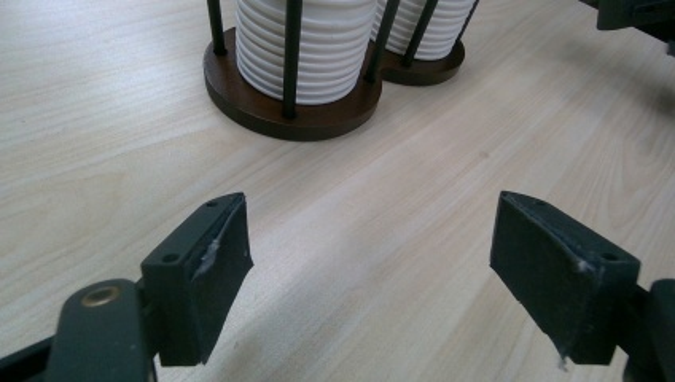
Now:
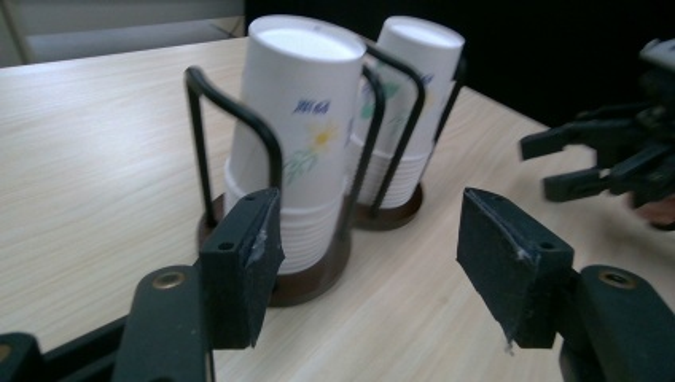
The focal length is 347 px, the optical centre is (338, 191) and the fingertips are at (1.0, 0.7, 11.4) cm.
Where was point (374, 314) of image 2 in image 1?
[406, 158]
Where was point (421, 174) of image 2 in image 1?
[461, 30]
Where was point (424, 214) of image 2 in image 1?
[463, 76]
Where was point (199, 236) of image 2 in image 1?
[208, 66]
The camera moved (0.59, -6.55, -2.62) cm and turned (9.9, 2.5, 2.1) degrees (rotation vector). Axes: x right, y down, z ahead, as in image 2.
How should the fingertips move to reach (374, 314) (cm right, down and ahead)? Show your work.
Match in image 1: (406, 158)
Lens distortion: small
Without the rotation = (406, 158) rotated by (-9.9, -2.5, -2.1) degrees = (390, 216)
Shift in y = 216 − 314 = -98 px
Pixels from centre = 216 − 191 = 25 px
Depth = (focal length × move down − pixels from centre × move ahead) ÷ shift = (347 × (-6.55) − 25 × (-2.62)) ÷ (-98) = (-2272.85 − (-65.5)) ÷ (-98) = -2207.35 ÷ (-98) = 22.5 cm
Right of the camera = (x − centre x) × depth ÷ focal length = (374 − 338) × 22.5 ÷ 347 = 2.3 cm
Down from the camera = (y − centre y) × depth ÷ focal length = (314 − 191) × 22.5 ÷ 347 = 8.0 cm
From the fingertips = (right, down, depth) − fingertips = (2.3, 8.0, 22.5) − (1.0, 0.7, 11.4) = (1.3, 7.3, 11.1) cm
Between the fingers? no
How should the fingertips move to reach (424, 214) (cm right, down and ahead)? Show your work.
Match in image 1: (463, 76)
Lens distortion: small
Without the rotation = (463, 76) rotated by (-9.9, -2.5, -2.1) degrees = (438, 137)
Shift in y = 137 − 214 = -77 px
Pixels from centre = 137 − 191 = -54 px
Depth = (focal length × move down − pixels from centre × move ahead) ÷ shift = (347 × (-6.55) − (-54) × (-2.62)) ÷ (-77) = (-2272.85 − 141.48) ÷ (-77) = -2414.33 ÷ (-77) = 31.4 cm
Right of the camera = (x − centre x) × depth ÷ focal length = (424 − 338) × 31.4 ÷ 347 = 7.8 cm
Down from the camera = (y − centre y) × depth ÷ focal length = (214 − 191) × 31.4 ÷ 347 = 2.1 cm
From the fingertips = (right, down, depth) − fingertips = (7.8, 2.1, 31.4) − (1.0, 0.7, 11.4) = (6.8, 1.4, 20.0) cm
Between the fingers? no
